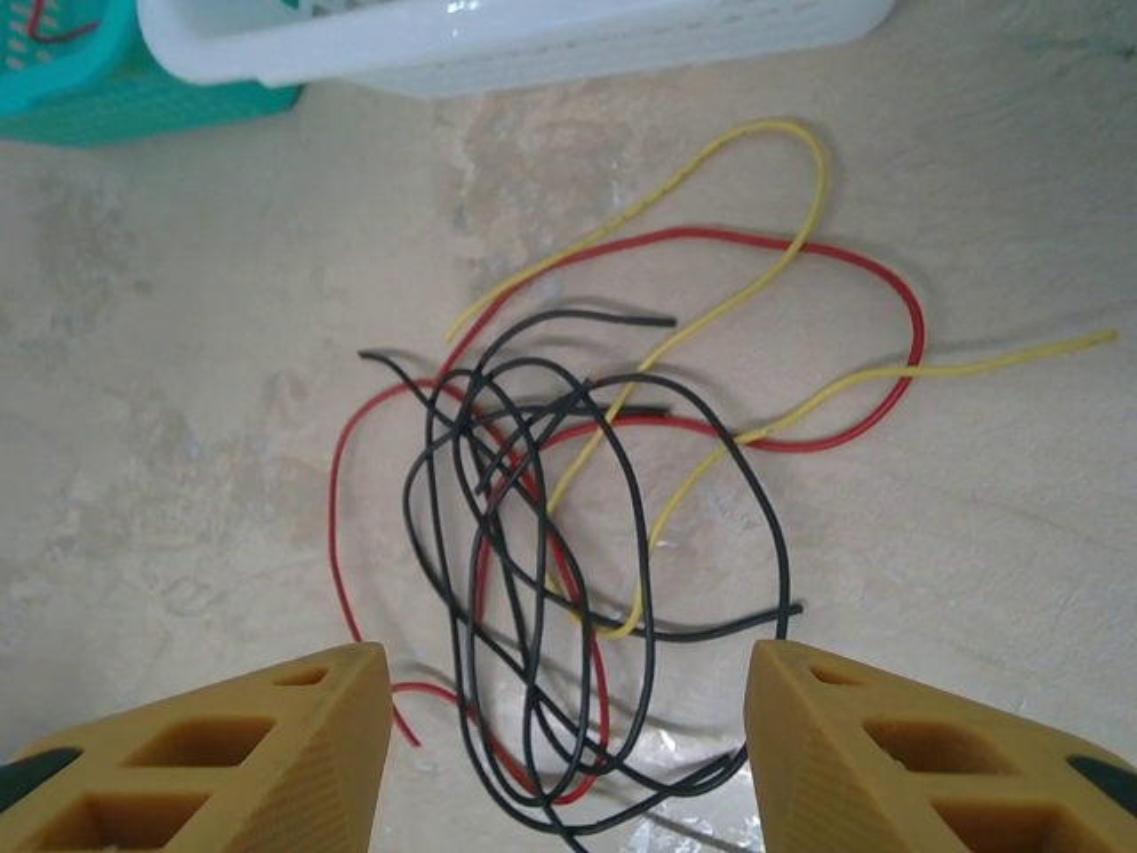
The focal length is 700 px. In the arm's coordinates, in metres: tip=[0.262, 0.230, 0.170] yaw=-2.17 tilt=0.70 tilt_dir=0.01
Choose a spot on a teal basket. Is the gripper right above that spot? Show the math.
Teal basket: pixel (93, 89)
Going straight down, the gripper lands at: (774, 564)
Error right in the picture ≈ -0.235 m
Error up in the picture ≈ 0.179 m
Picture right, in the arm's axes = (cos(yaw), sin(yaw)) = (cos(-2.17), sin(-2.17)) = (-0.564, -0.826)
Picture up, in the arm's axes = (-sin(yaw), cos(yaw)) = (0.826, -0.564)
Move = error right × picture right + error up × picture up = -0.235 × (-0.564, -0.826) + 0.179 × (0.826, -0.564) = (0.280, 0.093) m
Target = tip + move = (0.262, 0.230) + (0.280, 0.093) = (0.542, 0.323) m
Length of the move = √(0.280² + 0.093²) = 0.295 m
Lined up (within 0.02 m)? 0.295 ≥ 0.02, so no
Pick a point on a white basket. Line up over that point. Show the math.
White basket: pixel (423, 48)
Going straight down, the gripper lands at: (774, 564)
Error right in the picture ≈ -0.067 m
Error up in the picture ≈ 0.139 m
Picture right, in the arm's axes = (cos(yaw), sin(yaw)) = (cos(-2.17), sin(-2.17)) = (-0.564, -0.826)
Picture up, in the arm's axes = (-sin(yaw), cos(yaw)) = (0.826, -0.564)
Move = error right × picture right + error up × picture up = -0.067 × (-0.564, -0.826) + 0.139 × (0.826, -0.564) = (0.153, -0.023) m
Target = tip + move = (0.262, 0.230) + (0.153, -0.023) = (0.415, 0.207) m
Length of the move = √(0.153² + (-0.023)²) = 0.155 m
Lined up before moving (within 0.02 m)? 0.155 ≥ 0.02, so no
